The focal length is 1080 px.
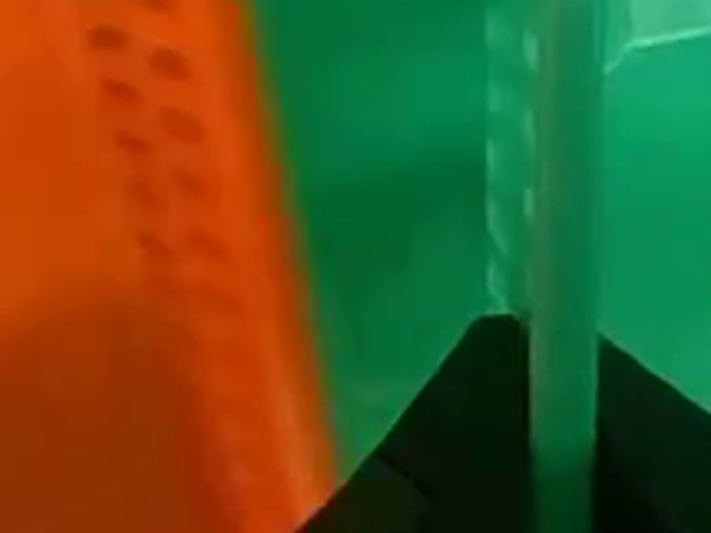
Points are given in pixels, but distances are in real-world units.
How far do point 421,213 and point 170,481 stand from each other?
61 mm

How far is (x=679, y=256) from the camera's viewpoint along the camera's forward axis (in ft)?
0.554

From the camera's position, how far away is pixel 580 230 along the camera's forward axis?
76 mm

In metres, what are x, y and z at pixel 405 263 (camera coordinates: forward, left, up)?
(0.185, -0.009, 0.001)

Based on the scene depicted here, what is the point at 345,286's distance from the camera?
18.3 centimetres

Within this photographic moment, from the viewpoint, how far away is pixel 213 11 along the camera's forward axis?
5.37 inches

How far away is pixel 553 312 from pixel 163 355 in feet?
0.363

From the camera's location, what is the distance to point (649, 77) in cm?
16.0

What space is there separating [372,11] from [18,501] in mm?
96

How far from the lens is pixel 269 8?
16.5 cm

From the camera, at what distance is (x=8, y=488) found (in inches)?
6.97

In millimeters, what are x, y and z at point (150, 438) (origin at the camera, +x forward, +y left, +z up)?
(180, 33, -28)

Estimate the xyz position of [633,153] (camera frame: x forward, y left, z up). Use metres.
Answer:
(0.163, -0.044, 0.018)

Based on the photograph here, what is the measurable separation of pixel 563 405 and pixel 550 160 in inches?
0.70

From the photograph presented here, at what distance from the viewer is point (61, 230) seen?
16.7cm

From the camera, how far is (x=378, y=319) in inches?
7.35
